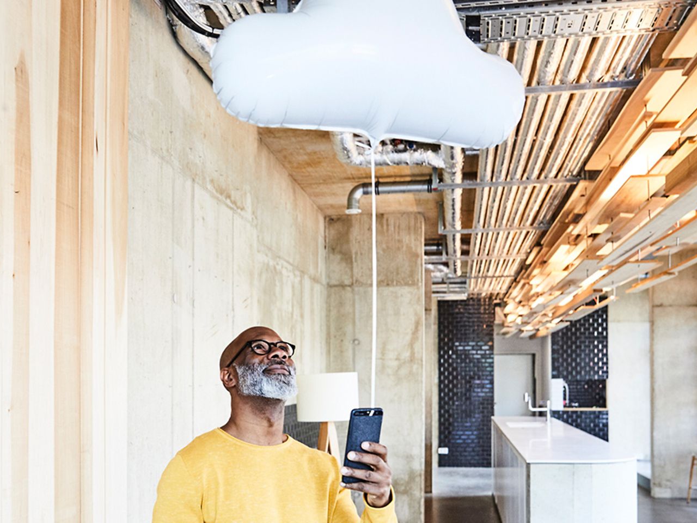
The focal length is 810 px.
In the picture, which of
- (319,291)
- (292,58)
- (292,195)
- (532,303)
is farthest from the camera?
(532,303)

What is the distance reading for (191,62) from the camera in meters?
4.52

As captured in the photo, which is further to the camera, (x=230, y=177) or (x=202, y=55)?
(x=230, y=177)

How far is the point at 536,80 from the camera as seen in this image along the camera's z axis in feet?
14.0

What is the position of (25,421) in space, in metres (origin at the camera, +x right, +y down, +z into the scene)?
(-0.81, 0.41, 2.04)

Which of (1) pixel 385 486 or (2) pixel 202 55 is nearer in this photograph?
(1) pixel 385 486

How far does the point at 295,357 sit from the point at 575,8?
208 inches

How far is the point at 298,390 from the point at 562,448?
3.78 m

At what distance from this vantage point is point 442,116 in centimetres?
187

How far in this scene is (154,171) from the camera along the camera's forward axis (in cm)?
392

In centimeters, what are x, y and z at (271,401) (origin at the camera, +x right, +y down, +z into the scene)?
(-22, 40, 231)

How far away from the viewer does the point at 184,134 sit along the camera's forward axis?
4.37 meters

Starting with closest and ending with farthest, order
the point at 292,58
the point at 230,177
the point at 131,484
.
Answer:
1. the point at 292,58
2. the point at 131,484
3. the point at 230,177

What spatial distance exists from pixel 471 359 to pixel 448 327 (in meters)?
0.91

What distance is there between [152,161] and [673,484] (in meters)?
11.3

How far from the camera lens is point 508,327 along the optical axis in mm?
18138

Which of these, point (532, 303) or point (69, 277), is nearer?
point (69, 277)

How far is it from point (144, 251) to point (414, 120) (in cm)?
222

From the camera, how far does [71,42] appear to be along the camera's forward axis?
230 cm

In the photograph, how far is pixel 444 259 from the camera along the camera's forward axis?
1175 centimetres

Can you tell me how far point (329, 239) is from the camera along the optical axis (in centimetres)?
983

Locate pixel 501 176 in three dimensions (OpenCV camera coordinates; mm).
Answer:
(1208, -670, 6438)

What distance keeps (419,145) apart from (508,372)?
16488mm
